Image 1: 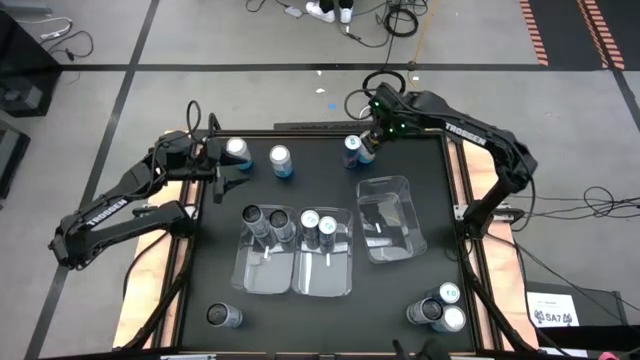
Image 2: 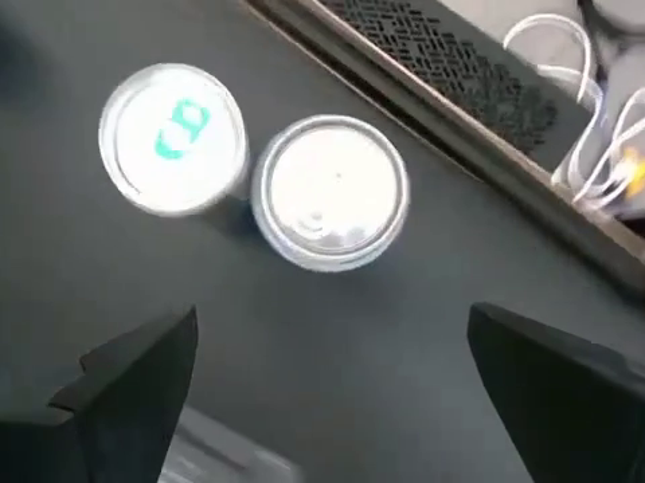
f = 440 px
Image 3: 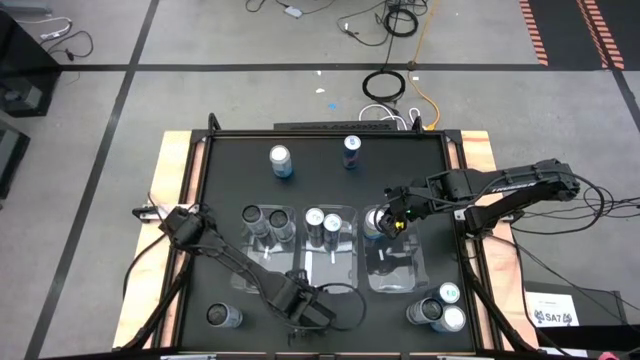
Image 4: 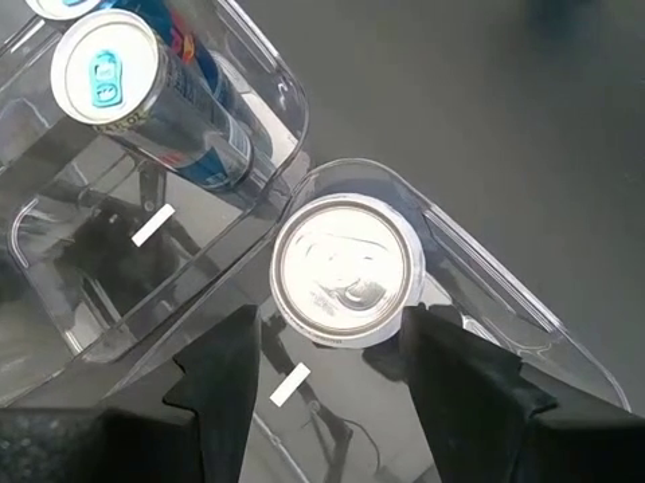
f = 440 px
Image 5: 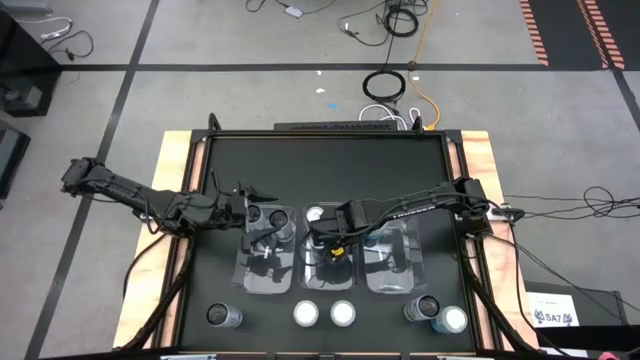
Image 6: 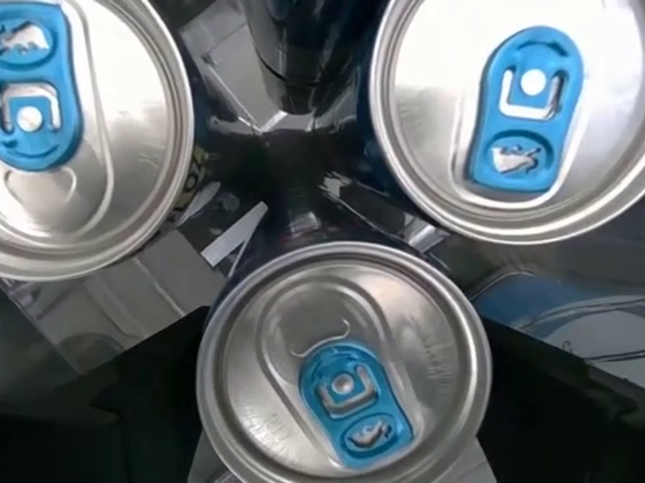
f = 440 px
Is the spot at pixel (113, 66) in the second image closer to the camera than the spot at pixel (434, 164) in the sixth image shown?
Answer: No.
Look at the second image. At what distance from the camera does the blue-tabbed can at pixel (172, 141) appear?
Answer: Around 157 mm.
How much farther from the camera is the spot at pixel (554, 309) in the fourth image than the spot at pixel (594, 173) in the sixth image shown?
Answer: 204 mm.
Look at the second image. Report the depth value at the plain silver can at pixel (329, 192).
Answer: Around 170 mm.
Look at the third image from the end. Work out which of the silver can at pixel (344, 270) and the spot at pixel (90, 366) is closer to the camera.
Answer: The silver can at pixel (344, 270).
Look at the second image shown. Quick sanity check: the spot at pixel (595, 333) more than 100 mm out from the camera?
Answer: Yes.
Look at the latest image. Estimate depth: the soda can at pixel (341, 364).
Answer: Around 75 mm.
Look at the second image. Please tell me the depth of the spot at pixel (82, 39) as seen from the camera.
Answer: Around 296 mm.
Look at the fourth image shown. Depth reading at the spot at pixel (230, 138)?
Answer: Around 265 mm.
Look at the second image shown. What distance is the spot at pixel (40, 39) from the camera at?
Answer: Around 295 mm.
